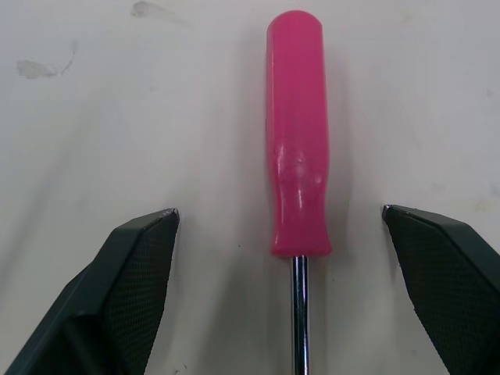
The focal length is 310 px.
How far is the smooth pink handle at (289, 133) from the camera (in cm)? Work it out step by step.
Real span ≈ 1.9 cm
Endpoints: (266, 134), (327, 132)
Span in pixels = √((327 − 266)² + (134 − 132)²) = 61 px
Depth = focal length × real span / span in pixels = 310 × 1.9 / 61 = 9.7 cm
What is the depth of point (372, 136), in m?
0.104
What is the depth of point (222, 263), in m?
0.096
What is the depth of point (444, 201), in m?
0.098
